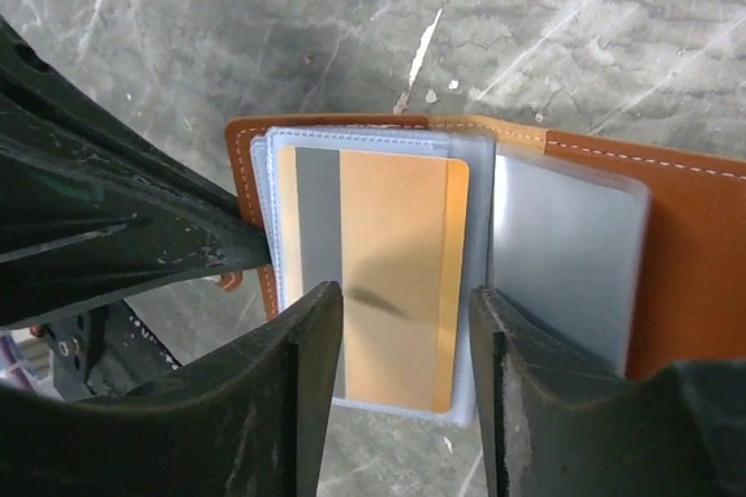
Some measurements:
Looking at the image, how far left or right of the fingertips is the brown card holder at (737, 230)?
Looks like 65 mm to the right.
